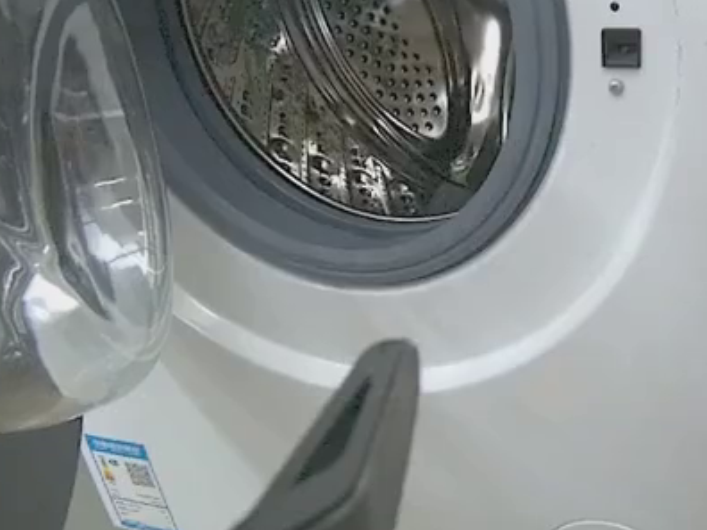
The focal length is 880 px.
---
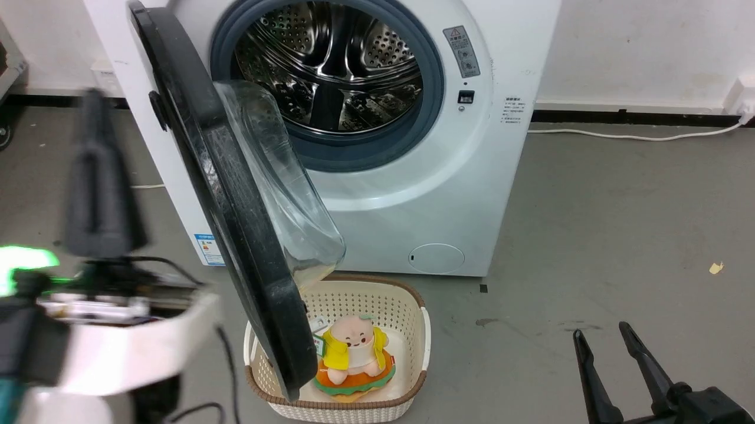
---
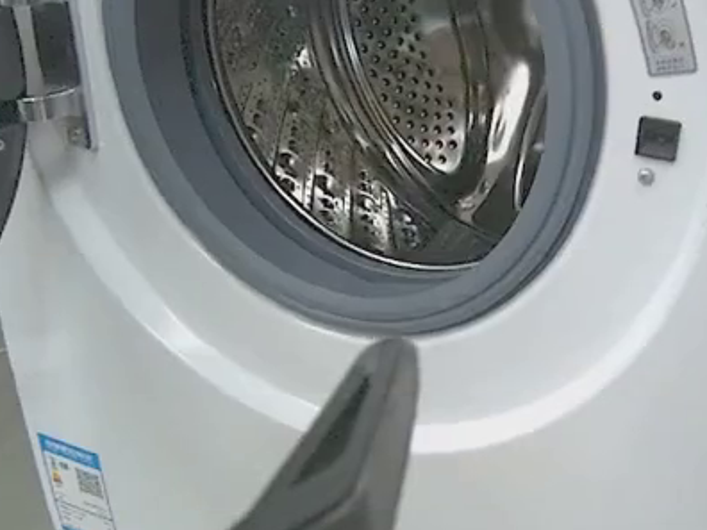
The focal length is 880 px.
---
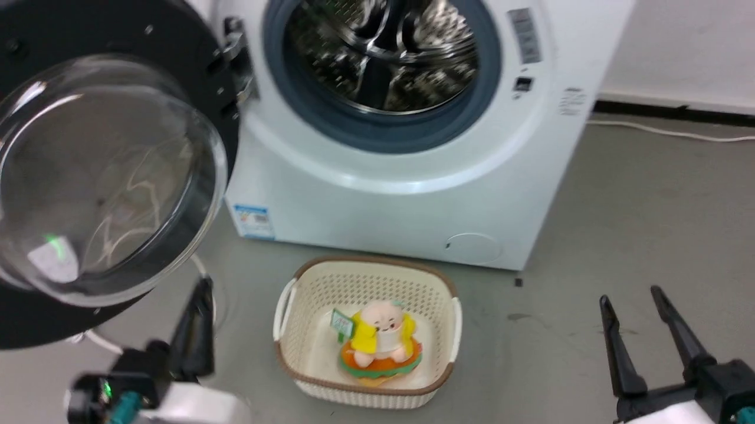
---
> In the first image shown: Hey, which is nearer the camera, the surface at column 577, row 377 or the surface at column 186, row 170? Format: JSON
{"estimate": "surface at column 577, row 377"}
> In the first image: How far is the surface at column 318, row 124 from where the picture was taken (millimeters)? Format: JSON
{"estimate_mm": 903}
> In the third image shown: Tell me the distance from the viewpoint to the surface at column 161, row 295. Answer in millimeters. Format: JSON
{"estimate_mm": 693}
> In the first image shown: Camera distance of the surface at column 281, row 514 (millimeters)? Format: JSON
{"estimate_mm": 86}
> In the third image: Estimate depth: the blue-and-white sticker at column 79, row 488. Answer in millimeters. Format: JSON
{"estimate_mm": 819}
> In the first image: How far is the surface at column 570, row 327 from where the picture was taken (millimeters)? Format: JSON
{"estimate_mm": 547}
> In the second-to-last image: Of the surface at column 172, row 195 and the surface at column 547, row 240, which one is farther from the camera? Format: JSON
{"estimate": "surface at column 172, row 195"}
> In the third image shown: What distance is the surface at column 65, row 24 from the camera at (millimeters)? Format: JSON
{"estimate_mm": 639}
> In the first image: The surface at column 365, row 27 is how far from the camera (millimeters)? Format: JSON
{"estimate_mm": 958}
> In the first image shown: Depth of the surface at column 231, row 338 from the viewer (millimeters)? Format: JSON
{"estimate_mm": 711}
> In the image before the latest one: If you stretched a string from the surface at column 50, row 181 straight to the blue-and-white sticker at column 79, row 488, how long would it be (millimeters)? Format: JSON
{"estimate_mm": 283}
